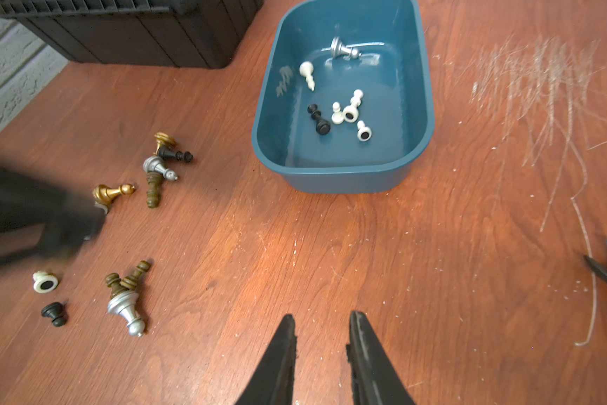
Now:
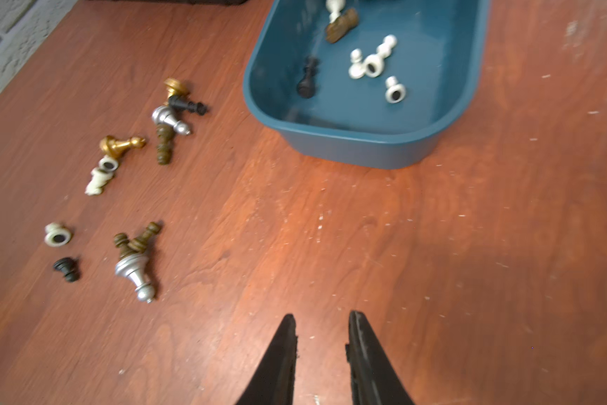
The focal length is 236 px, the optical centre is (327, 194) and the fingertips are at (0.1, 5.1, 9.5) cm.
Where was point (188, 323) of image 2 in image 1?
[178, 351]
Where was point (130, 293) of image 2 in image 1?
[120, 330]
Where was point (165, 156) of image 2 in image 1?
[155, 200]
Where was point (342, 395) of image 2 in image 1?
[319, 398]
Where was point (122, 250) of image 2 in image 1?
[114, 289]
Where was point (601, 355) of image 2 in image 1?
[513, 332]
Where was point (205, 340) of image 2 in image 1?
[194, 366]
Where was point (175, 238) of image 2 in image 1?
[165, 274]
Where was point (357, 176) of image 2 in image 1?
[324, 206]
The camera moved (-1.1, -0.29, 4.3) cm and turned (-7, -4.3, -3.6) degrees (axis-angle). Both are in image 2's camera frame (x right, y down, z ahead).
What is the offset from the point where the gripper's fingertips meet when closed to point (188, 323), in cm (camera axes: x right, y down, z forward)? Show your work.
Match in image 1: (178, 351)
Lens distortion: small, but non-square pixels can throw off triangulation
Estimated depth ~ 20.0 cm
Right of the camera ~ -11.8 cm
Down from the camera ~ 10.2 cm
Offset = (right, down, depth) - fingertips = (-11.8, 10.2, 20.0) - (0.1, 5.1, 9.5) = (-11.9, 5.1, 10.5) cm
Between the fingers? no
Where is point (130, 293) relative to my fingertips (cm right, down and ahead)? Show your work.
Match in image 1: (120, 330)
Lens distortion: small
Without the rotation = (120, 330) rotated by (7, 4.3, 3.6) degrees = (153, 276)
Disparity in x = 153 - 130 = 23 px
Pixels from centre = 153 - 327 = -174 px
Depth = (focal length * move right - pixels from centre * move ahead) / disparity = (236 * (-1.1) - (-174) * 4.3) / 23 = (-259.6 - (-748.2)) / 23 = 488.6 / 23 = 21.2 cm
Right of the camera ~ -17.7 cm
Down from the camera ~ 8.3 cm
Offset = (right, down, depth) - fingertips = (-17.7, 8.3, 21.2) - (0.1, 5.1, 9.5) = (-17.8, 3.2, 11.7) cm
Between the fingers? no
